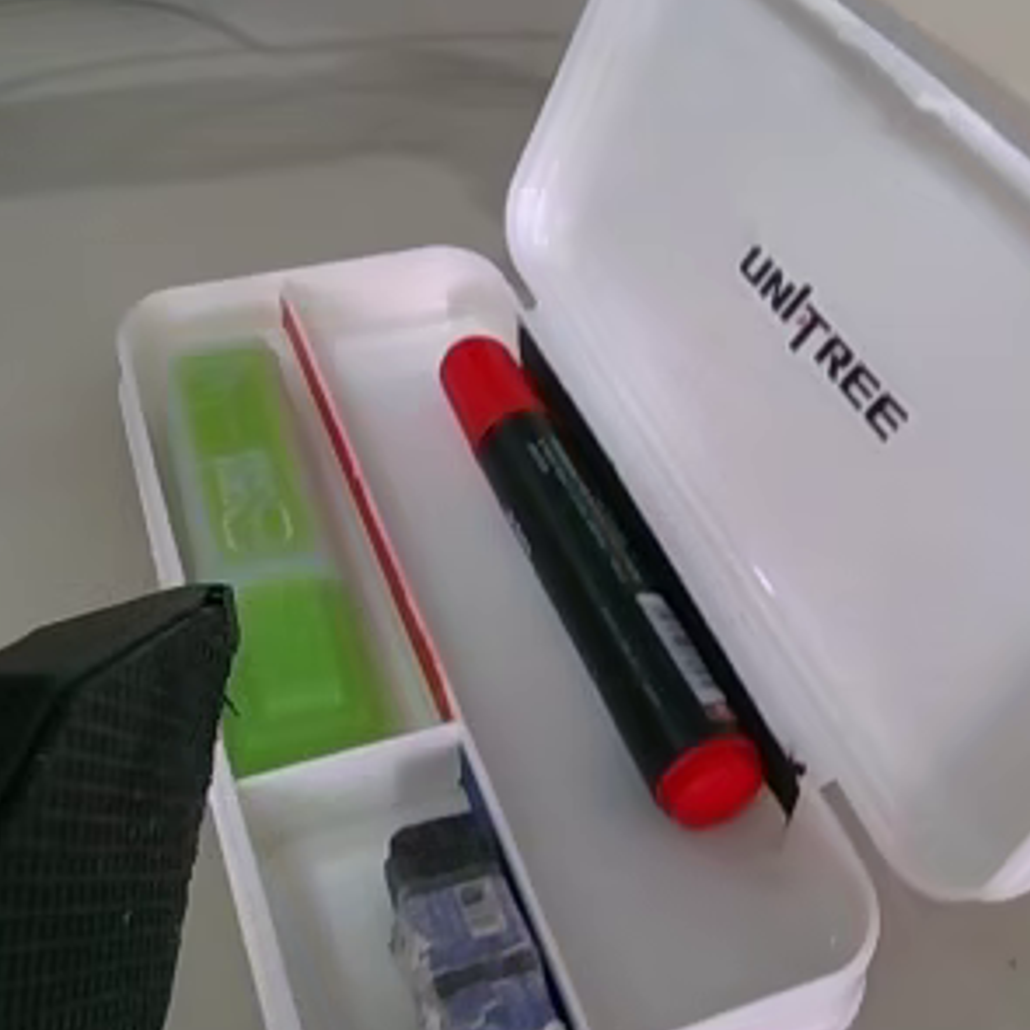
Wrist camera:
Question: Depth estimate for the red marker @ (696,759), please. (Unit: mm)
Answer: ~217 mm

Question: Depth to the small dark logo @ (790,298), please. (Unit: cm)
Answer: ~24 cm

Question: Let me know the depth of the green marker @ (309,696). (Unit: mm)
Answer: ~223 mm

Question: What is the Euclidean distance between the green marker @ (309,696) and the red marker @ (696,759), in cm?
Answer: ~6 cm

